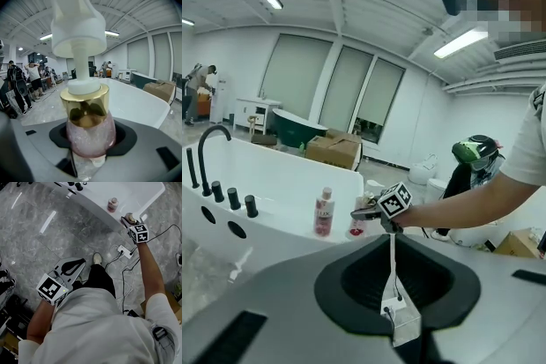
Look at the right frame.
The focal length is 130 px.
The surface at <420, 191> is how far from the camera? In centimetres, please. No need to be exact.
about 260 centimetres

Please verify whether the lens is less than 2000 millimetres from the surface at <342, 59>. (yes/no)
no

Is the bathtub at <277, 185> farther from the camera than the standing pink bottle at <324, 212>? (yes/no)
yes

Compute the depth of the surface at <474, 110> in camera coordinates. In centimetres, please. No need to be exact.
about 199 centimetres

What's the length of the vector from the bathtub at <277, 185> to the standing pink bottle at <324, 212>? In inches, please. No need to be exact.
about 36 inches

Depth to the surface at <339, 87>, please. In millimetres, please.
about 2768 millimetres

